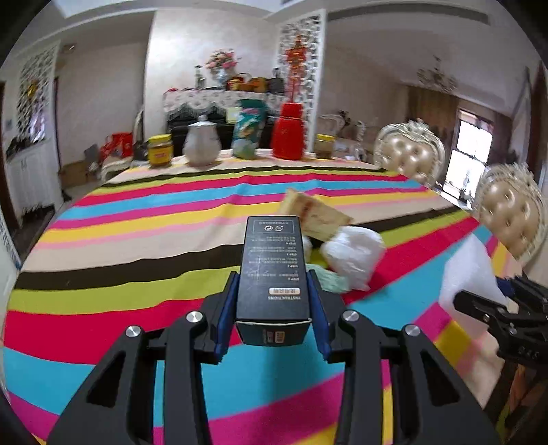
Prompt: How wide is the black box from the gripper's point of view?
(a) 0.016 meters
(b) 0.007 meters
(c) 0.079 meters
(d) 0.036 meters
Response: d

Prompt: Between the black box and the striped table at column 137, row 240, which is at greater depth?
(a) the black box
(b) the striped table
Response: b

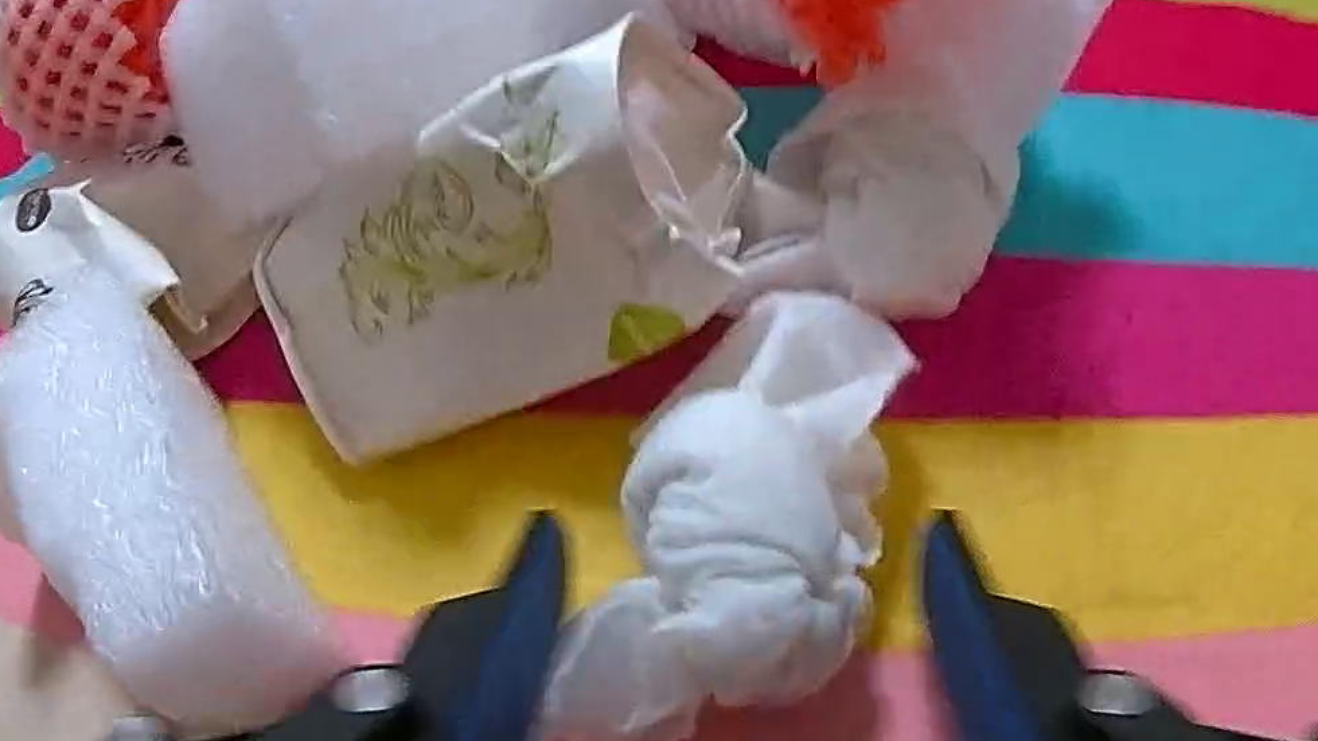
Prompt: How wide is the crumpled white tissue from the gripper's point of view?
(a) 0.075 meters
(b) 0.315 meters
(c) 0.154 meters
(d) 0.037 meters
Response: d

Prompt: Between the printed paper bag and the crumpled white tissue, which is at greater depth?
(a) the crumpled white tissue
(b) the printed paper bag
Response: b

